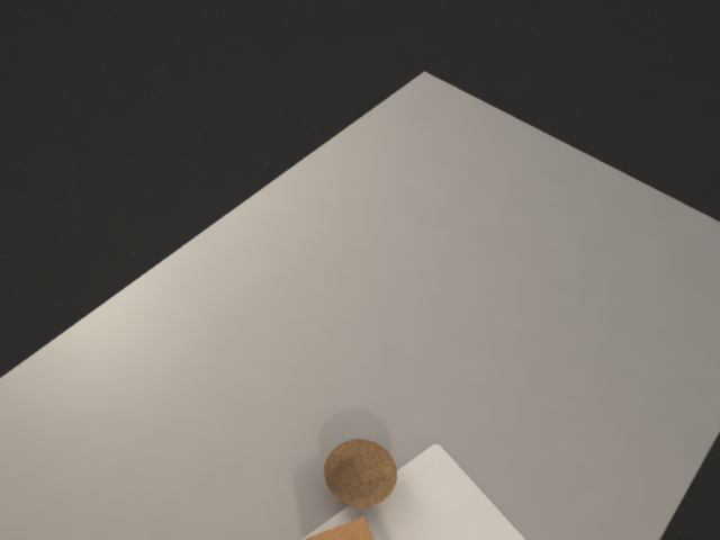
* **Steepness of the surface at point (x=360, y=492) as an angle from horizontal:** 1°
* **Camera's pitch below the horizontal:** 49°
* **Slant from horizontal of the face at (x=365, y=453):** 39°
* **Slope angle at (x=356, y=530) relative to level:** 0°
